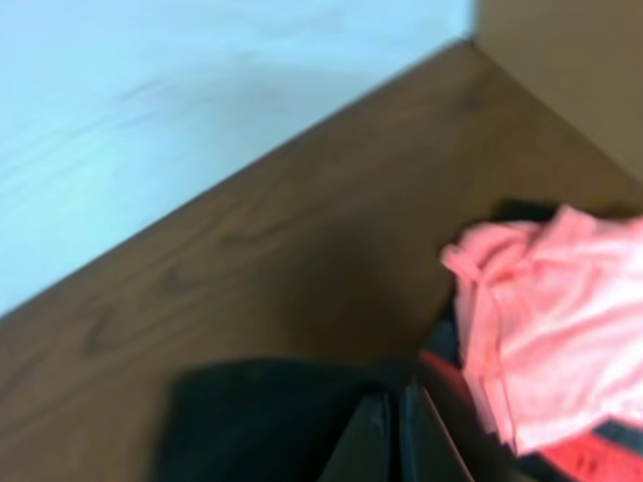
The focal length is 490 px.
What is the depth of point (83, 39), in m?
0.37
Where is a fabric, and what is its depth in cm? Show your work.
Position in the image: (582, 347)
Endpoints: (557, 214), (594, 426)
Span in pixels = √((594 - 557)² + (426 - 214)²) = 215 px
Physical span ≈ 18.4 cm
Depth = focal length · physical span / span in pixels = 490 · 18.4 / 215 = 41.9 cm
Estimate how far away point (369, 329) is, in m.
0.47
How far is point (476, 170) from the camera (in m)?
0.54
